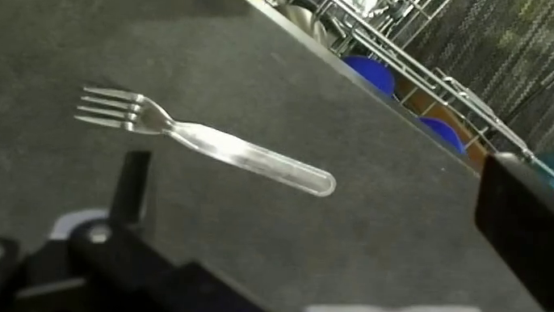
Q1. Distance, the fork located at (249, 157) to point (321, 111) in cm?
A1. 5.2 centimetres

Q2. Give me the range from the camera to point (504, 221). In cm, please.
A2. 15.7 centimetres

Q3. Tell me how far into the scene the fork located at (249, 157) sits, measured from the camera. In cm, please.
A3. 36.5 centimetres

Q4. At what distance from the camera does point (377, 12) appear in cm?
A4. 96.9 centimetres

